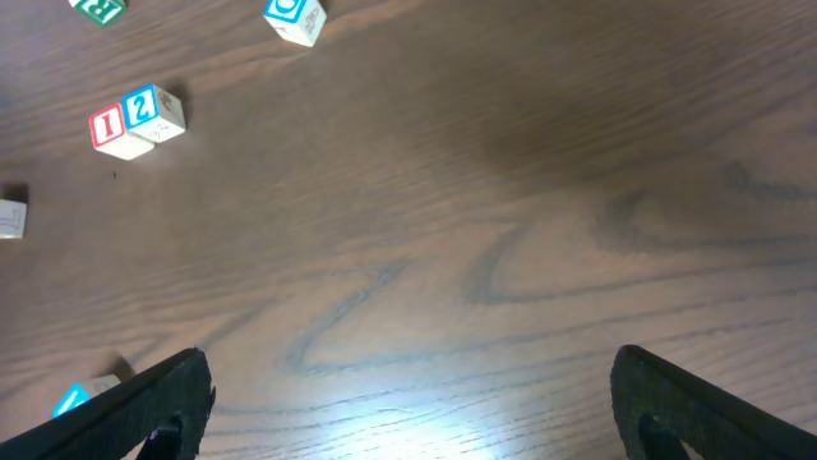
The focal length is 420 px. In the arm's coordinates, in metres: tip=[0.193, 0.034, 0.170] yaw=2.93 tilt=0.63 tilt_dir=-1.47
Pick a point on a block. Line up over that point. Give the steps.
Block: pixel (296, 30)
Where the gripper would land: (465, 327)
Offset right in the image ≈ -0.119 m
Offset up in the image ≈ 0.213 m
Image right, in the arm's axes = (cos(yaw), sin(yaw)) = (cos(2.93), sin(2.93)) = (-0.978, 0.210)
Image up, in the arm's axes = (-sin(yaw), cos(yaw)) = (-0.210, -0.978)
Move = offset right · image right + offset up · image up = -0.119 · (-0.978, 0.210) + 0.213 · (-0.210, -0.978) = (0.072, -0.233) m
New position = tip + move = (0.193, 0.034) + (0.072, -0.233) = (0.265, -0.199) m
Length of the move = √(0.072² + (-0.233)²) = 0.244 m
Lined up already (within 0.02 m)? 0.244 ≥ 0.02, so no
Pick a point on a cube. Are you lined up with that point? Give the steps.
Cube: pixel (155, 116)
Where the gripper would land: (465, 327)
Offset right in the image ≈ -0.226 m
Offset up in the image ≈ 0.150 m
Image right, in the arm's axes = (cos(yaw), sin(yaw)) = (cos(2.93), sin(2.93)) = (-0.978, 0.210)
Image up, in the arm's axes = (-sin(yaw), cos(yaw)) = (-0.210, -0.978)
Move = offset right · image right + offset up · image up = -0.226 · (-0.978, 0.210) + 0.150 · (-0.210, -0.978) = (0.190, -0.194) m
New position = tip + move = (0.193, 0.034) + (0.190, -0.194) = (0.383, -0.160) m
Length of the move = √(0.190² + (-0.194)²) = 0.272 m
Lined up (within 0.02 m)? 0.272 ≥ 0.02, so no
